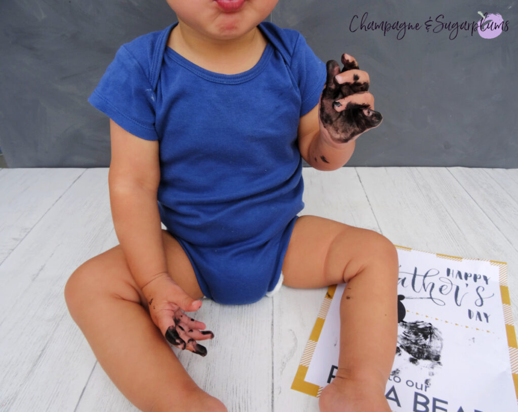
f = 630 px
Q1. Looking at this photo, what's the depth of the spot at pixel column 498, row 306? [centimetres]
A1. 88.0

Q2. So how far away from us is the onesie neckline @ column 220, row 76 in this picture? [centimetres]
A2. 79.1

Q3. The blue onesie @ column 221, row 151 is how far from the short sleeve of onesie @ column 127, row 96? [centimetres]
A3. 13.7

Q4. The short sleeve of onesie @ column 127, row 96 is how far from the camera? [centimetres]
A4. 78.6

Q5. Estimate depth: the blue onesie @ column 221, row 151. [centimetres]
A5. 81.7

